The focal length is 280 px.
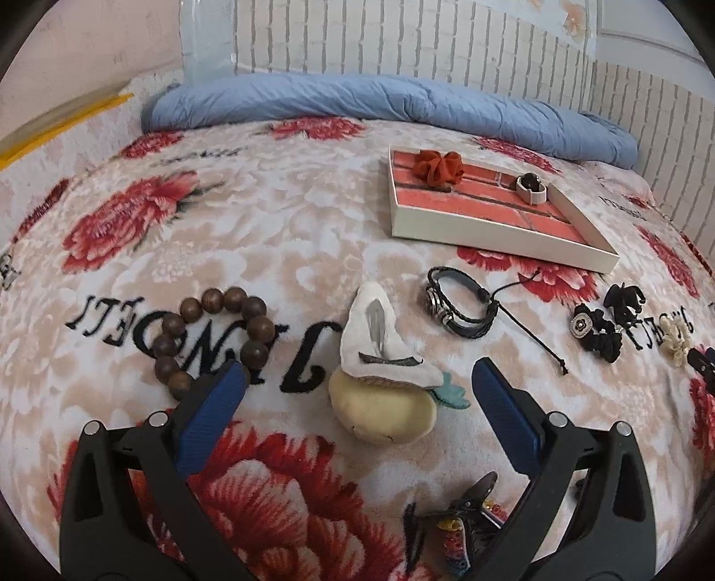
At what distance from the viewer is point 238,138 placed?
56.1 centimetres

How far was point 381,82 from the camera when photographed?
686 millimetres

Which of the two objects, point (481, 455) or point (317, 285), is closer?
point (481, 455)

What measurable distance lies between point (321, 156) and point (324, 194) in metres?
0.16

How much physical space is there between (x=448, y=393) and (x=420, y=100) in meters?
0.84

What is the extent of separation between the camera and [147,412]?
122 millimetres

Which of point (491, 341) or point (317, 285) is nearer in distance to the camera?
point (491, 341)

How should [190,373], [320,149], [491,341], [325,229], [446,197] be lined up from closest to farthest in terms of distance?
[190,373], [491,341], [325,229], [446,197], [320,149]

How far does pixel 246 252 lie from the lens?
0.795 feet

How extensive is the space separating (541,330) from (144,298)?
34.5 centimetres

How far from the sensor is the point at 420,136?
0.61m

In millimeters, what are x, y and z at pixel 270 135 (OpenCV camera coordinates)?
(-207, -357, 568)

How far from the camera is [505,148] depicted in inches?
26.16

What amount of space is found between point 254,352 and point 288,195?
22.7cm

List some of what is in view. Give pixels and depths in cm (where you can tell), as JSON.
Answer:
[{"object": "shallow white tray", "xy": [500, 235], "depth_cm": 25.2}, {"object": "red fabric flower", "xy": [437, 166], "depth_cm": 35.5}, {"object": "brown bead bracelet", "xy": [212, 333]}, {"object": "black cord bracelet", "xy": [460, 306]}, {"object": "white band", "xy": [531, 188]}, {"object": "rolled blue quilt", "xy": [380, 101], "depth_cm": 69.1}]

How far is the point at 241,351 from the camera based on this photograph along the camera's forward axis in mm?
155

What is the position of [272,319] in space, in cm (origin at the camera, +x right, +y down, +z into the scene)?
(-6.1, 2.5, 19.2)

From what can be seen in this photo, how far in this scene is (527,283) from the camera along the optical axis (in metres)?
0.24
